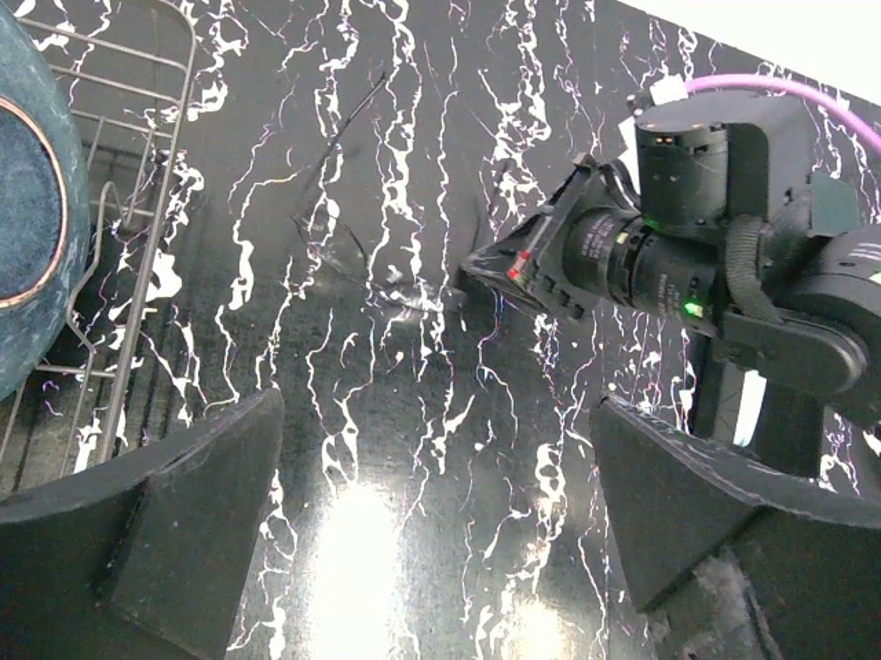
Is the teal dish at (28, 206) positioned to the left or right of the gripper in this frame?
left

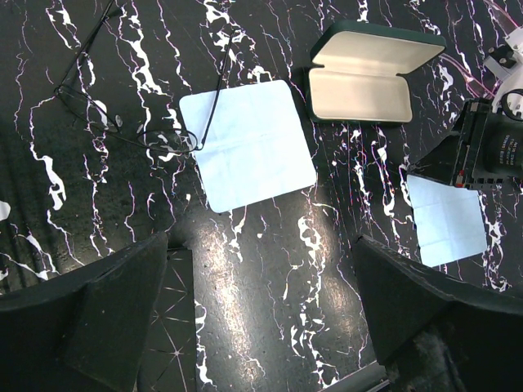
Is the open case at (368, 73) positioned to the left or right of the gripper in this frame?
right

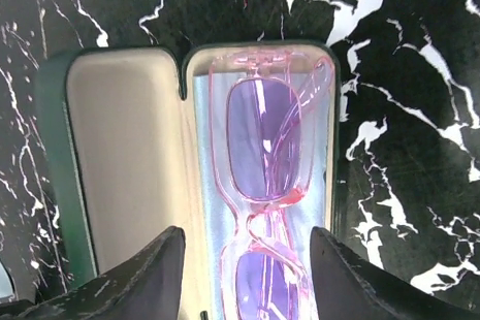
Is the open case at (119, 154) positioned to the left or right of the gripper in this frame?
left

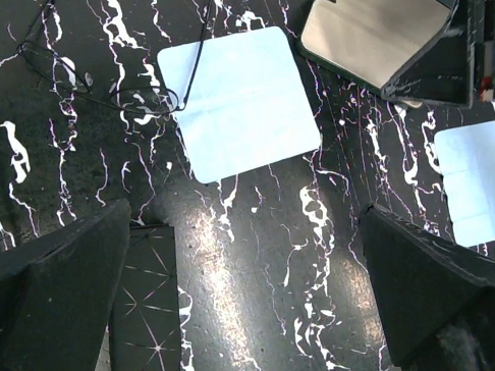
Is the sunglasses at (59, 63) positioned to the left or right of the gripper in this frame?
left

